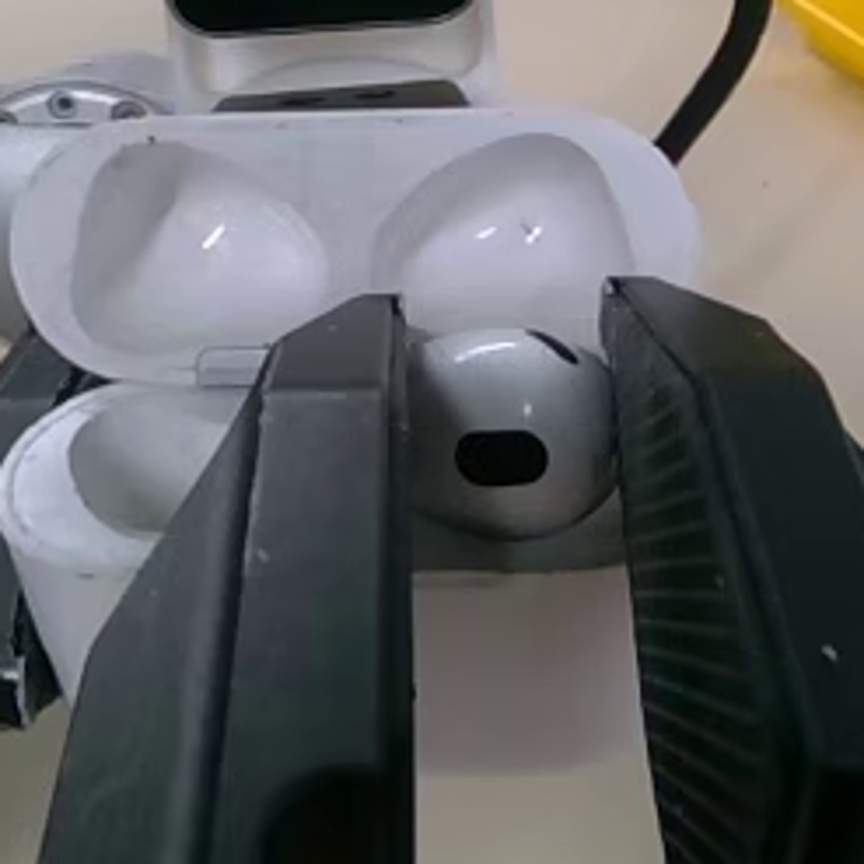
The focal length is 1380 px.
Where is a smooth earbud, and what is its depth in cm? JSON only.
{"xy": [508, 400], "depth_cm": 9.6}
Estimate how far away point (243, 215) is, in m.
0.12
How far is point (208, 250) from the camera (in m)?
0.12
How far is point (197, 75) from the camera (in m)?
0.18
